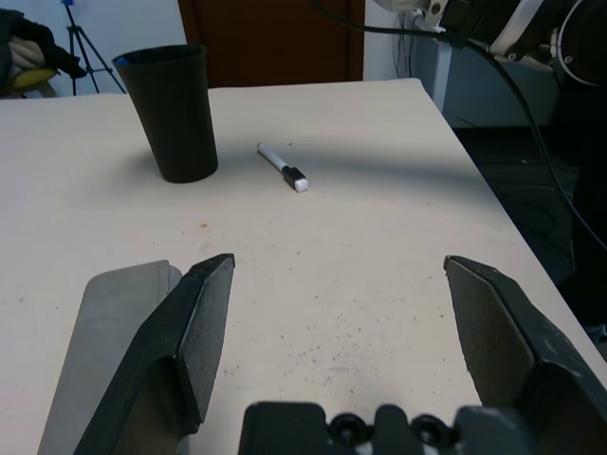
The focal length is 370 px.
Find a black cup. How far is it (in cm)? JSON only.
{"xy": [165, 78], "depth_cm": 30.5}
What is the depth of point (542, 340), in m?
0.076
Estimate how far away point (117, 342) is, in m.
0.187
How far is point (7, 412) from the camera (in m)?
0.187
